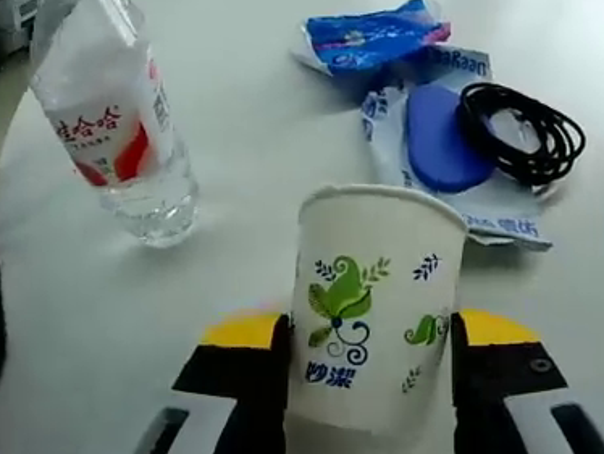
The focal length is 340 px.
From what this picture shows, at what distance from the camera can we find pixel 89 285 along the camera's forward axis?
18.6 centimetres

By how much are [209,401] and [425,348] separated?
65 mm

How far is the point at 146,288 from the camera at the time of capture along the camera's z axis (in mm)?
186

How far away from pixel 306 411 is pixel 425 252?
65mm

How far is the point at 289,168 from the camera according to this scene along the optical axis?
229mm

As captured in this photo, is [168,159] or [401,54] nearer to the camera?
[168,159]

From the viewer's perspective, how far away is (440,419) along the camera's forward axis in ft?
0.465

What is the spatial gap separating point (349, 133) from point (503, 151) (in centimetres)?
11.4

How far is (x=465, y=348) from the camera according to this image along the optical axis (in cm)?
8.5

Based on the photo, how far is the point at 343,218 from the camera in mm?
108

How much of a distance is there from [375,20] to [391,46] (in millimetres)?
42

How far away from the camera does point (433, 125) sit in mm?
231

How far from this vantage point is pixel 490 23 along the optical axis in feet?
1.199

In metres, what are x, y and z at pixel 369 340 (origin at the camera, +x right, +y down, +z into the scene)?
(0.018, 0.034, 0.096)

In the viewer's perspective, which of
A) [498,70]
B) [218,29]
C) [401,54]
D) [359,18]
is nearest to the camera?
[401,54]

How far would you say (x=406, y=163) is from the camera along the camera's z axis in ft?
0.717

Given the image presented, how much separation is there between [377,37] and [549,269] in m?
0.236

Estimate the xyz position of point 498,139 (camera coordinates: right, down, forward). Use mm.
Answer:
(135, -58, 202)

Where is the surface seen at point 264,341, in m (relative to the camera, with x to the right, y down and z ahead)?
(-0.012, 0.035, 0.099)

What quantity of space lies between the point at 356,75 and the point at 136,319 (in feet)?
0.845

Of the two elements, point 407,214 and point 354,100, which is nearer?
point 407,214

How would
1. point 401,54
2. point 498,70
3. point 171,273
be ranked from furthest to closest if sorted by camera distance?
point 498,70 → point 401,54 → point 171,273

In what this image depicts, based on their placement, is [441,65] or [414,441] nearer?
[414,441]
